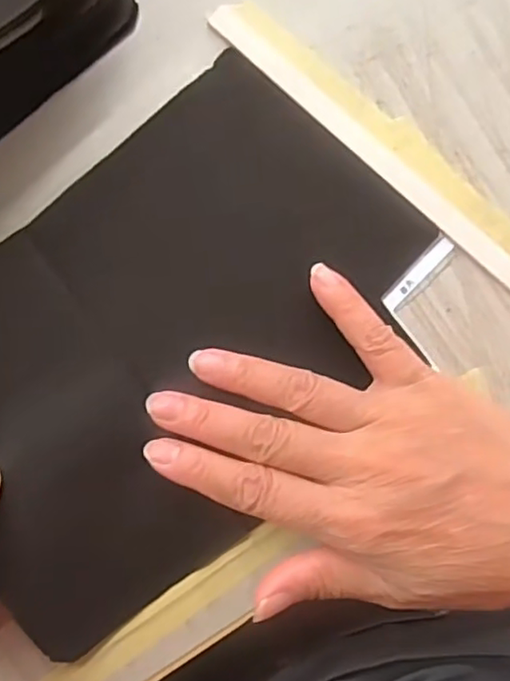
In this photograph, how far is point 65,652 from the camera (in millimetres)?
279

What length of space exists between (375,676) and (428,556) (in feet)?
0.43

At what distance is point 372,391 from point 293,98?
0.432 ft

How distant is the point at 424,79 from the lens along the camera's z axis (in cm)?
28.6

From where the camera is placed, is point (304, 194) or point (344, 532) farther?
point (304, 194)

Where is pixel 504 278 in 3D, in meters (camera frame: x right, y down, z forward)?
(0.104, -0.025, 0.282)

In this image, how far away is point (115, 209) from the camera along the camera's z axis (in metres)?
0.29

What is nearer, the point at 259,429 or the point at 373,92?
the point at 259,429

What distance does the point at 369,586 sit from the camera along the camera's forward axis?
252 millimetres

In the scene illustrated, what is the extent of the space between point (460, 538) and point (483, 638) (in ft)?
0.47

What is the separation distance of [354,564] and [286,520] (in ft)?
0.11

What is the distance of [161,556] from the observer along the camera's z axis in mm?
284

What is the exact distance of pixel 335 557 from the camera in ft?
0.84

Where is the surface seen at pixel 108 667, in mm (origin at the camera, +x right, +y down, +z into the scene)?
(-69, 154, 285)

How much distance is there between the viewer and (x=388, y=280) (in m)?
0.28

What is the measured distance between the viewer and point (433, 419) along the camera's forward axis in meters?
0.25

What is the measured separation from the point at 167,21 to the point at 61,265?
0.389 feet

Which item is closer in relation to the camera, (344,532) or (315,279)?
(344,532)

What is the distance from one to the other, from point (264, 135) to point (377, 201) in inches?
2.28

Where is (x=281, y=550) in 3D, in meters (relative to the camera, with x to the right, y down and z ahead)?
(0.012, 0.095, 0.284)

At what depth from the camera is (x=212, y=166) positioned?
29.2cm
